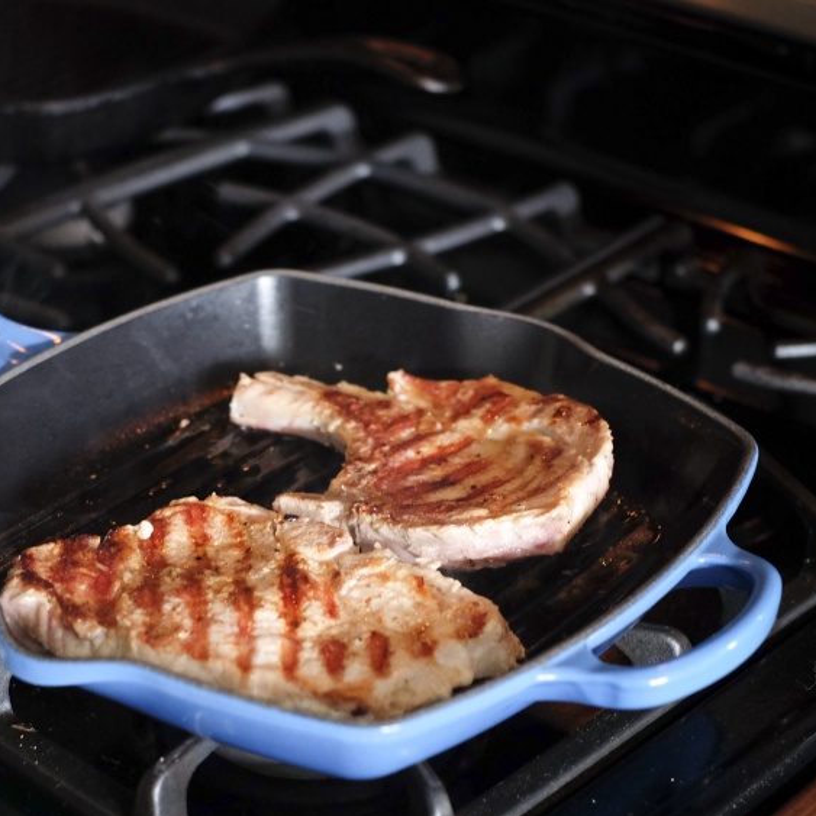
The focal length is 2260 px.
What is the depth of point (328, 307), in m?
0.96
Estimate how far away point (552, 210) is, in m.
1.12
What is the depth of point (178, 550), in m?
0.83
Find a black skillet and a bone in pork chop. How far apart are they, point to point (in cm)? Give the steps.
Black skillet: pixel (187, 444), depth ≈ 92.6 cm
Bone in pork chop: pixel (261, 612), depth ≈ 78.7 cm
Offset across the image ≈ 6.9 cm
Depth offset = 92.6 - 78.7 = 13.9 cm
Total distance = sqrt(offset across the image^2 + depth offset^2) = sqrt(6.9^2 + 13.9^2) = 15.5 cm
